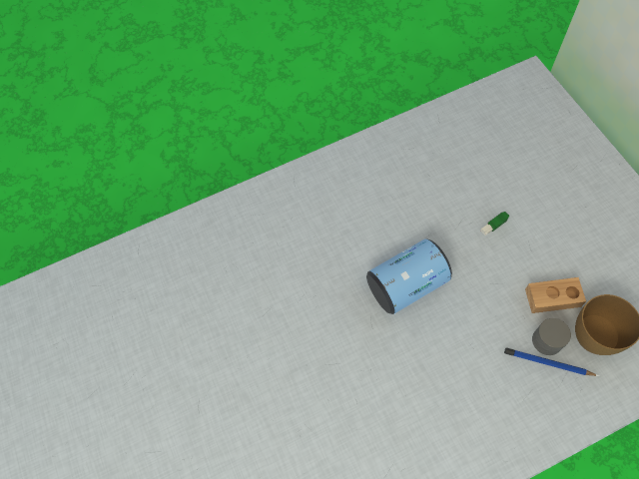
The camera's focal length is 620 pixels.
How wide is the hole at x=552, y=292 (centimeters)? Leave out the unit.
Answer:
2
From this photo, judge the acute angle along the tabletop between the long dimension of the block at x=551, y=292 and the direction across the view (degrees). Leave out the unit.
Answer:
7
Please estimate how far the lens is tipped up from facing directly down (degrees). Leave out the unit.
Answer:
26
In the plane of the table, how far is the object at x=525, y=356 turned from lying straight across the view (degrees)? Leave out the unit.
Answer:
17
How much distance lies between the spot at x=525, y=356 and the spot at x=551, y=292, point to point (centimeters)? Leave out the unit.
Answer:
11
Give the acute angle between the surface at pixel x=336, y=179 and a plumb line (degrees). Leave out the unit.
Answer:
90
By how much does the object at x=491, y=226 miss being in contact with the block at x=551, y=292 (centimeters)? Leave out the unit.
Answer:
10
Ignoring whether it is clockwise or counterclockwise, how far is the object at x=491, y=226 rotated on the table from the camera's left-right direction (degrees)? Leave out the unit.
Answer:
37
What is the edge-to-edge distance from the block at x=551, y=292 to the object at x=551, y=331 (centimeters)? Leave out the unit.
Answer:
2
